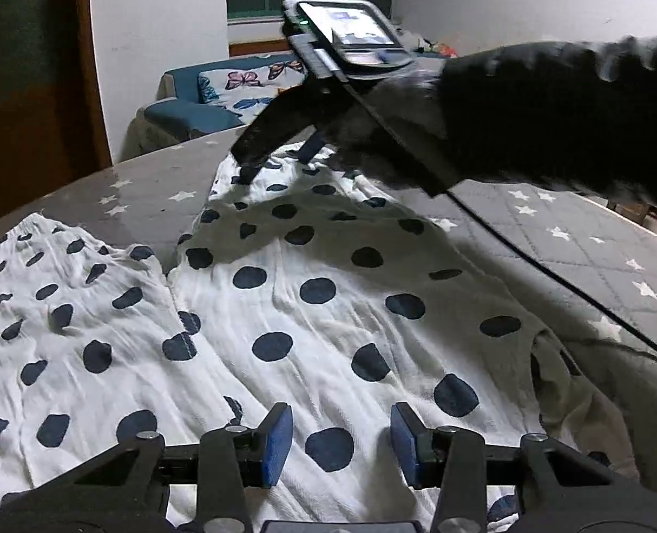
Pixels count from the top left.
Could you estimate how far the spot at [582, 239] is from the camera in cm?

30.8

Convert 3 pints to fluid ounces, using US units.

48 fluid ounces

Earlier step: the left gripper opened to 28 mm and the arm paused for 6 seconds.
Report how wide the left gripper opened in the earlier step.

28 mm

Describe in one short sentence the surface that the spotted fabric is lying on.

It is lying on a grey quilted cover with white stars.

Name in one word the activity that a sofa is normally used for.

Sitting

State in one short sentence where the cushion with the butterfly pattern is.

The butterfly cushion is on the blue seat in the background.

